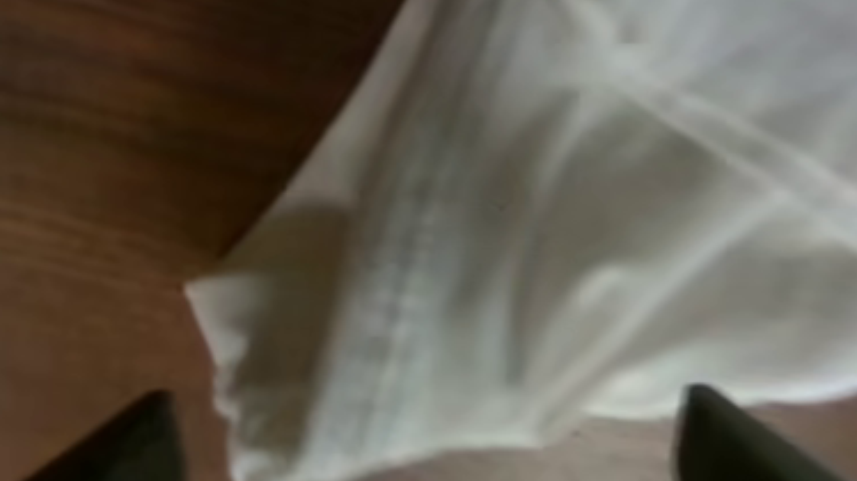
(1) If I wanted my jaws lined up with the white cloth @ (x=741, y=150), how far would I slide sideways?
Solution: Close to 5.7 centimeters right.
